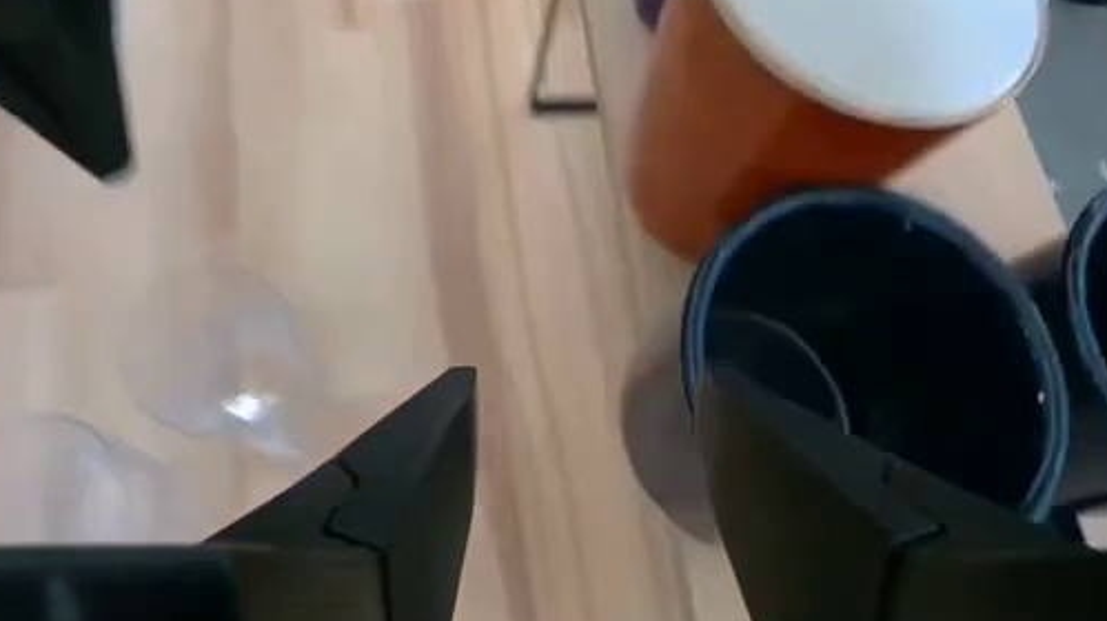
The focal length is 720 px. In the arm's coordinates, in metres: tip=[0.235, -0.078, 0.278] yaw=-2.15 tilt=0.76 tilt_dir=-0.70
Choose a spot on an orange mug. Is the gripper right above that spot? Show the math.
Orange mug: pixel (850, 34)
Going straight down, the gripper lands at: (491, 521)
Gap right in the picture ≈ 0.071 m
Gap up in the picture ≈ 0.099 m
Picture right, in the arm's axes = (cos(yaw), sin(yaw)) = (cos(-2.15), sin(-2.15)) = (-0.547, -0.837)
Picture up, in the arm's axes = (-sin(yaw), cos(yaw)) = (0.837, -0.547)
Move = gap right × picture right + gap up × picture up = 0.071 × (-0.547, -0.837) + 0.099 × (0.837, -0.547) = (0.044, -0.114) m
Target = tip + move = (0.235, -0.078) + (0.044, -0.114) = (0.279, -0.192) m
Length of the move = √(0.044² + (-0.114)²) = 0.122 m
Lined up (within 0.02 m)? 0.122 ≥ 0.02, so no
